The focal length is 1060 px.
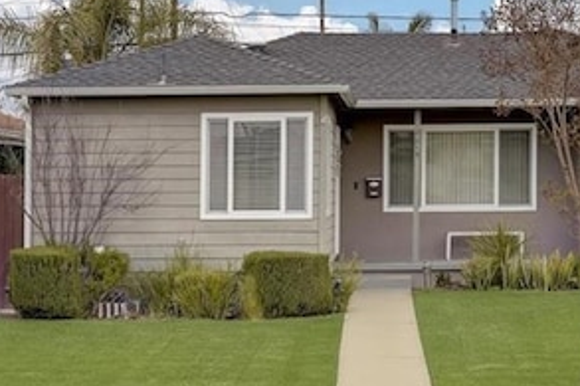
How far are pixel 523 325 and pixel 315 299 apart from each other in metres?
2.91

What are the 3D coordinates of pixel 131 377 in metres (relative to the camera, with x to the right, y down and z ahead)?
(-1.53, 1.79, 10.67)

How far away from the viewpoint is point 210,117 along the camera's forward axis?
16014 millimetres

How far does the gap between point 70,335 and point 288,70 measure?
529cm

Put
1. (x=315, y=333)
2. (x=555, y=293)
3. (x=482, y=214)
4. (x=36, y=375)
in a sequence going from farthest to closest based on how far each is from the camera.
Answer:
(x=482, y=214) → (x=555, y=293) → (x=315, y=333) → (x=36, y=375)

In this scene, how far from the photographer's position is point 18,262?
14702 mm

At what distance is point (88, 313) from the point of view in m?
15.0

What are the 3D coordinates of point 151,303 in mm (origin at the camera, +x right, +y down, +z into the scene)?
(-1912, 1534, 15130)

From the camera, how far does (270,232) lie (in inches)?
621

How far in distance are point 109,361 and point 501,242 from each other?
24.3ft

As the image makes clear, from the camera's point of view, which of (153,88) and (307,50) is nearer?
(153,88)

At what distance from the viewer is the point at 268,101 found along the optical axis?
15.9 m

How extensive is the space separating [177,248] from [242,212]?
109 cm

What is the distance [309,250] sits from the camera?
15.6 m

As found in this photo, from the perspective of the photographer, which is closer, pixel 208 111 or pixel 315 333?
pixel 315 333

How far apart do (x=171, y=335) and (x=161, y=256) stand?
329 centimetres

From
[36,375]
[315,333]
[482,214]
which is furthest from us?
[482,214]

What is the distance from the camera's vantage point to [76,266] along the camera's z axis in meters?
14.8

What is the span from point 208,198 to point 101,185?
5.28 ft

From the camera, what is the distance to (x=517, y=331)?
1261 centimetres

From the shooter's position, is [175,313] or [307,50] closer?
[175,313]

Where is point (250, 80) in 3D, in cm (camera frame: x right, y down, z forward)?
(-58, -167, 1583)

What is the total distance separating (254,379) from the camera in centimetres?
1045
